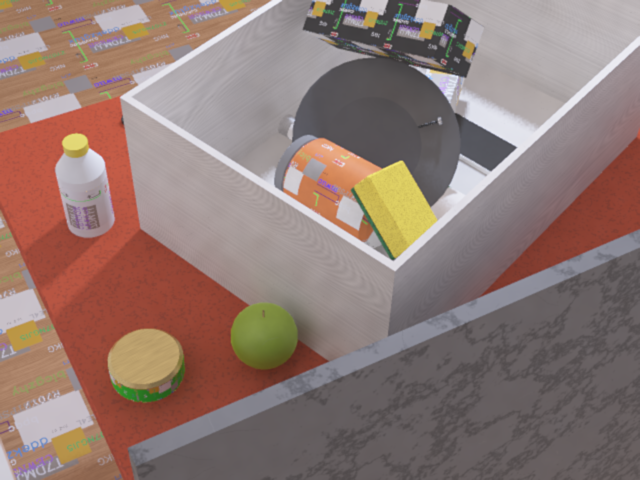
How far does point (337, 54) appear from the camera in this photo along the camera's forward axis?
1.50 meters

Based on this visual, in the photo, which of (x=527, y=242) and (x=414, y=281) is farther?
(x=527, y=242)

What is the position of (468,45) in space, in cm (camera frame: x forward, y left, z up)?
(122.8, -17.7, 23.2)

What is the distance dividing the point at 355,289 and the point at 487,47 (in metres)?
0.64

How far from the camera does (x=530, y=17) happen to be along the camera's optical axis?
1488mm

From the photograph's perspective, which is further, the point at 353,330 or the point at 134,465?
the point at 353,330

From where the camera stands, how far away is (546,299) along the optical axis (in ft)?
3.38

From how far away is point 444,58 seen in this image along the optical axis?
3.939 ft

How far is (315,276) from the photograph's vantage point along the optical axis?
3.683ft

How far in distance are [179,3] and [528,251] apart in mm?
1811

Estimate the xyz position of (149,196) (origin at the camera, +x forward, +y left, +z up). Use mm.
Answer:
(1280, 212, 54)

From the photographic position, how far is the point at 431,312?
3.829 feet

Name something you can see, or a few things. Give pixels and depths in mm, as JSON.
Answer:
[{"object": "jar", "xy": [327, 183], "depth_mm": 1157}, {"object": "sponge", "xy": [394, 208], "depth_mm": 1084}]

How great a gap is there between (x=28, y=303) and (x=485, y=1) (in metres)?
1.16

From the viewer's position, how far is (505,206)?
1.18 metres

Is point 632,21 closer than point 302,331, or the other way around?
point 302,331

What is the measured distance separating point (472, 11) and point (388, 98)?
32.7 centimetres

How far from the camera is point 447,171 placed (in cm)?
129.4
